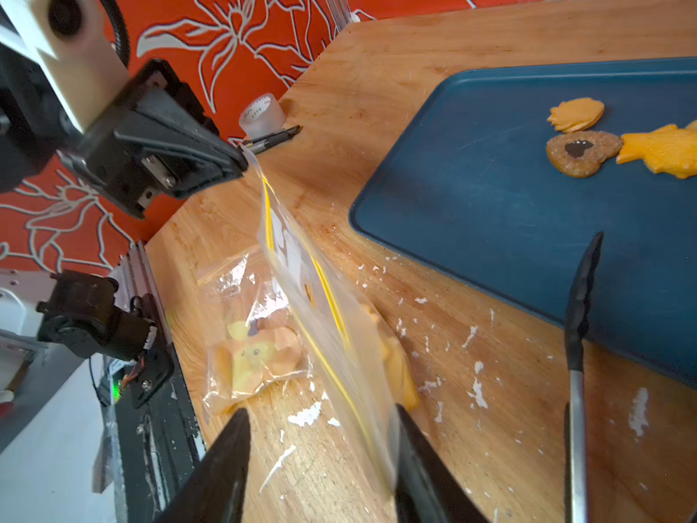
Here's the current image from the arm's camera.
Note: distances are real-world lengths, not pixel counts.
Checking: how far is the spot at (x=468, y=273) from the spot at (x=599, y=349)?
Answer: Estimated: 10.1 cm.
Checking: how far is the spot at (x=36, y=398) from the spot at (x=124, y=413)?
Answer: Estimated: 31.0 cm.
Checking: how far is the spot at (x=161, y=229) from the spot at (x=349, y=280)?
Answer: Estimated: 50.8 cm.
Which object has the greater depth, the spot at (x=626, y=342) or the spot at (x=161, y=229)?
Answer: The spot at (x=161, y=229) is deeper.
